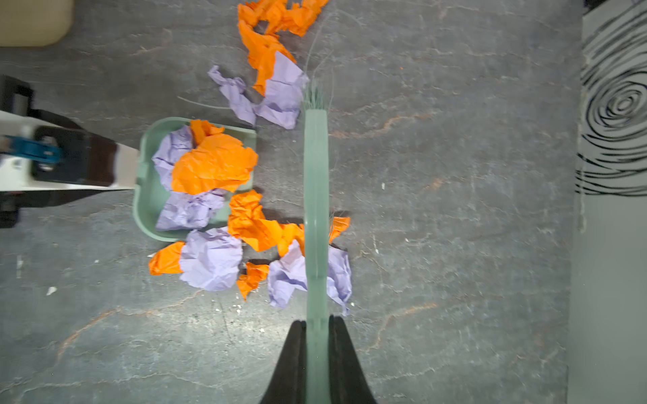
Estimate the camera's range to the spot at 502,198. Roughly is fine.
Approximately 359 millimeters.

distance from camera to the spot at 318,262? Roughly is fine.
About 89 millimeters from the camera.

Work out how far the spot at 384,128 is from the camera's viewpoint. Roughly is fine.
About 339 millimeters.

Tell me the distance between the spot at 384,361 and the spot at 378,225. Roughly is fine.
178 millimeters or so.

